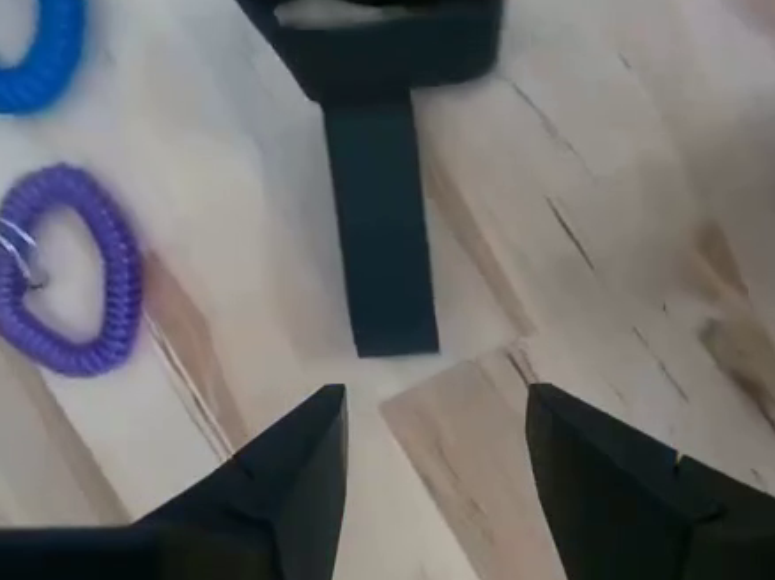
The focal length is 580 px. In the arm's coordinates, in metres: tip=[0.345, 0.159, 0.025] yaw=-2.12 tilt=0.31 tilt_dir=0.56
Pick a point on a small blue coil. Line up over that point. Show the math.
Small blue coil: at (15, 91)
Going straight down, the gripper lands at: (473, 356)
Offset right in the image ≈ -0.112 m
Offset up in the image ≈ 0.063 m
Image right, in the arm's axes = (cos(yaw), sin(yaw)) = (cos(-2.12), sin(-2.12)) = (-0.522, -0.853)
Image up, in the arm's axes = (-sin(yaw), cos(yaw)) = (0.853, -0.522)
Move = offset right × image right + offset up × image up = -0.112 × (-0.522, -0.853) + 0.063 × (0.853, -0.522) = (0.112, 0.063) m
Goal = tip + move = (0.345, 0.159) + (0.112, 0.063) = (0.457, 0.222) m
Length of the move = √(0.112² + 0.063²) = 0.129 m
Lined up before moving (within 0.02 m)? 0.129 ≥ 0.02, so no
